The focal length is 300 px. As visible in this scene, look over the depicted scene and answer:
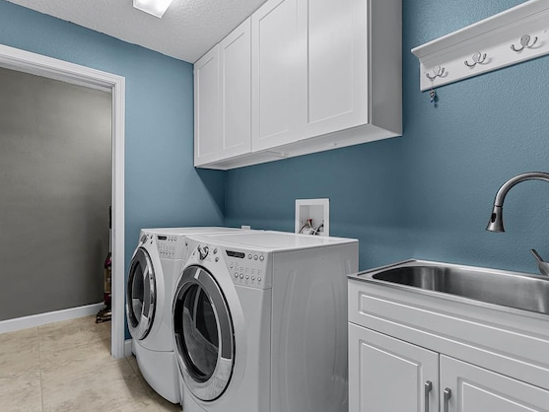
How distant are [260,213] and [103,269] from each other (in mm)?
2122

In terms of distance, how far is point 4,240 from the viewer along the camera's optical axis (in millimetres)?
2773

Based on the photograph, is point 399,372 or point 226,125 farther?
point 226,125

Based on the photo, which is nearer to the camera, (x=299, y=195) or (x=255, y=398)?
(x=255, y=398)

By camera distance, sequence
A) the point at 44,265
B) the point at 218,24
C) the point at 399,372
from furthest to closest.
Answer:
1. the point at 44,265
2. the point at 218,24
3. the point at 399,372

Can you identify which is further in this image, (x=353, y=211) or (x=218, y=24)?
(x=218, y=24)

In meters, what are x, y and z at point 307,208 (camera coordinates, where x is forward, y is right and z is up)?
(2.12, 0.23, -0.02)

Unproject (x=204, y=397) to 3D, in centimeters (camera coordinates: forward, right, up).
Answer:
(135, -32, -87)

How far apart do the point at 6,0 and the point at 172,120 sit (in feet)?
4.11

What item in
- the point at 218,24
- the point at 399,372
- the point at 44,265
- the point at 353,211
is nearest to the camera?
the point at 399,372

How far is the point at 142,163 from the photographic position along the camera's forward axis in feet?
8.07

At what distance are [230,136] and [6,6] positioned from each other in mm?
1643

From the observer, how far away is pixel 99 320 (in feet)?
9.86

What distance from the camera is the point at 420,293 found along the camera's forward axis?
1001 millimetres

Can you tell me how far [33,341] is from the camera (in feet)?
8.38

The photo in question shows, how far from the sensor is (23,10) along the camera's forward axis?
6.46 ft

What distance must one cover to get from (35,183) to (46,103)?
0.84 meters

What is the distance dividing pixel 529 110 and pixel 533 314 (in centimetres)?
84

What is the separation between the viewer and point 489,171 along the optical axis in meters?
1.30

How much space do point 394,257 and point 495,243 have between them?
46 centimetres

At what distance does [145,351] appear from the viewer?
191 centimetres

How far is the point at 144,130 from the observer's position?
2.47 metres

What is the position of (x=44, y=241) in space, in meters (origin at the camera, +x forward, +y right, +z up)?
(2.99, -2.33, -0.37)
